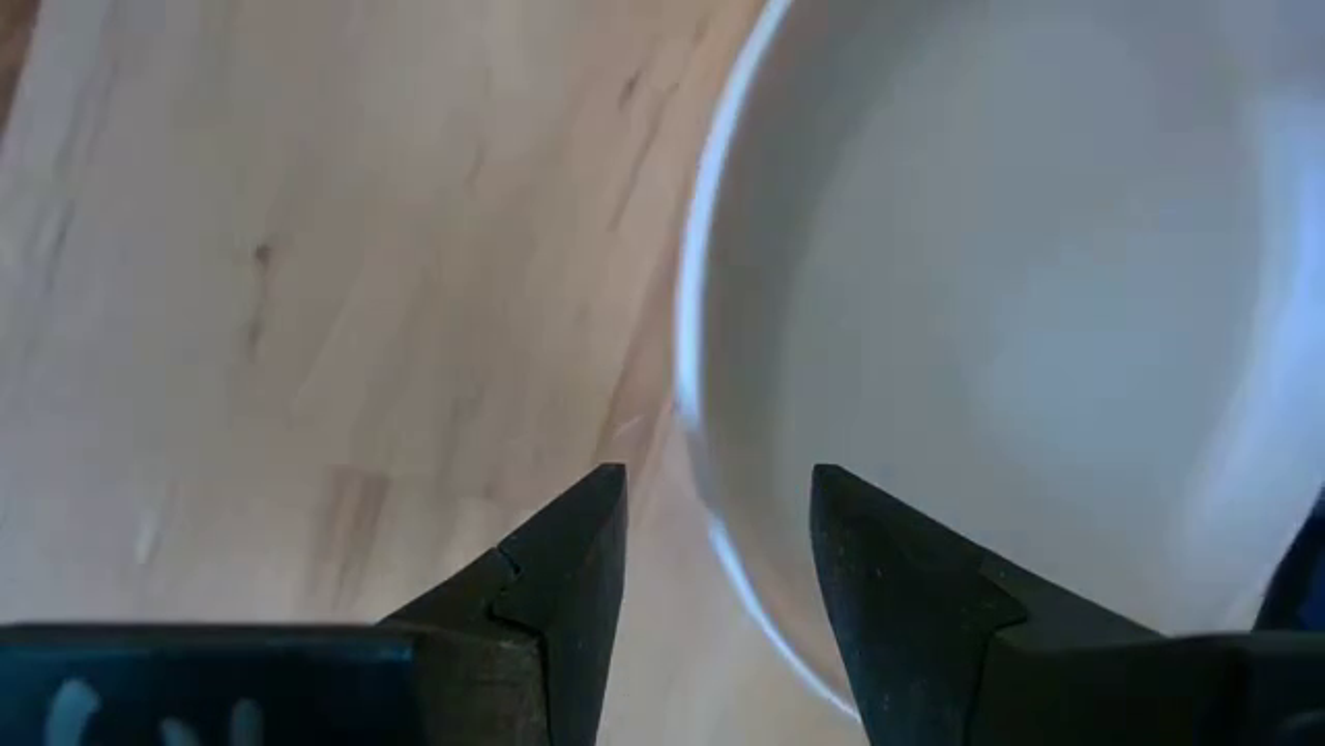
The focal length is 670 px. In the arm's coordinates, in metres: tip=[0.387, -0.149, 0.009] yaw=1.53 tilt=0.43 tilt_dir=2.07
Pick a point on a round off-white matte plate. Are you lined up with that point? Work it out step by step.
Round off-white matte plate: at (1000, 297)
Going straight down, the gripper lands at: (701, 478)
Offset right in the image ≈ 0.074 m
Offset up in the image ≈ 0.032 m
Image right, in the arm's axes = (cos(yaw), sin(yaw)) = (cos(1.53), sin(1.53)) = (0.041, 0.999)
Image up, in the arm's axes = (-sin(yaw), cos(yaw)) = (-0.999, 0.041)
Move = offset right × image right + offset up × image up = 0.074 × (0.041, 0.999) + 0.032 × (-0.999, 0.041) = (-0.029, 0.075) m
Goal = tip + move = (0.387, -0.149) + (-0.029, 0.075) = (0.358, -0.074) m
Distance to move = √((-0.029)² + 0.075²) = 0.080 m
Lined up (within 0.02 m)? 0.080 ≥ 0.02, so no
